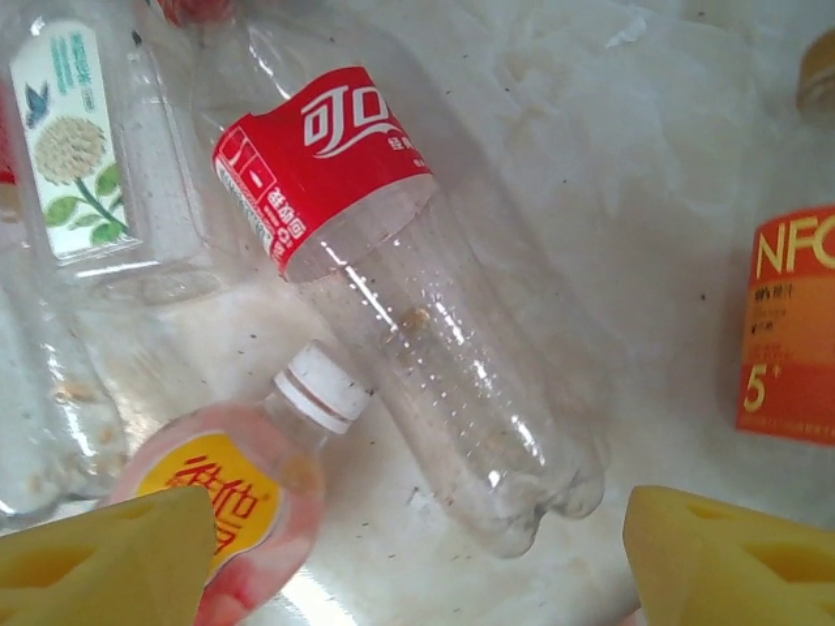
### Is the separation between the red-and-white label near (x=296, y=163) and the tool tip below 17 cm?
Yes

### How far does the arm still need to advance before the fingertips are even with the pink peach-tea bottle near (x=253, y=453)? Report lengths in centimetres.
I'd say 5.5 cm.

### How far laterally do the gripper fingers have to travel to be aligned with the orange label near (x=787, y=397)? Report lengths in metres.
Should be 0.116 m to the right.

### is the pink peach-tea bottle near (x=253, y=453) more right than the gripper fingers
No

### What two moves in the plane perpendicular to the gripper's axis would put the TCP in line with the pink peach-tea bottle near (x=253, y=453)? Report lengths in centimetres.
It's 5.1 cm to the left and 3.3 cm down in the gripper's frame.

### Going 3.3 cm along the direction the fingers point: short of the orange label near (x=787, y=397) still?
Yes

